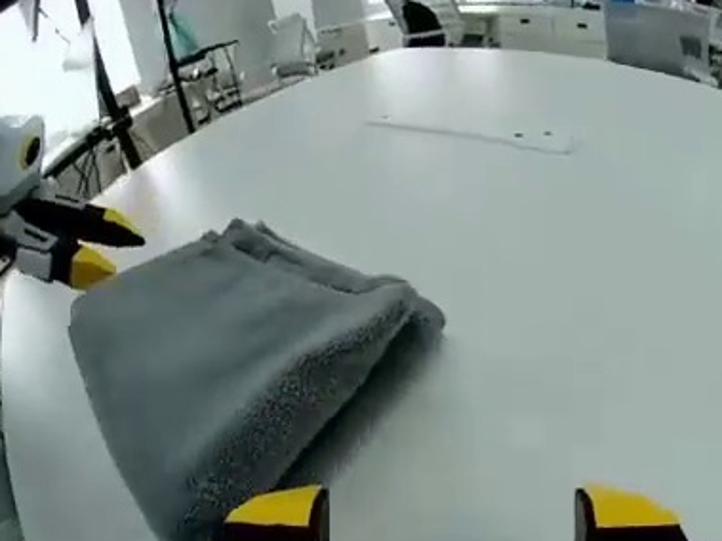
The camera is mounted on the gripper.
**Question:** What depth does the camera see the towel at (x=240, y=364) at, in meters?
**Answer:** 0.177 m.

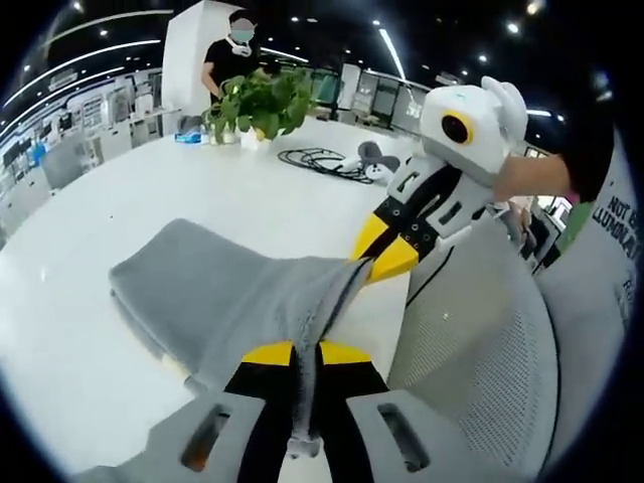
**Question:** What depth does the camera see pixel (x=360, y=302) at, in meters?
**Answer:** 0.284 m.

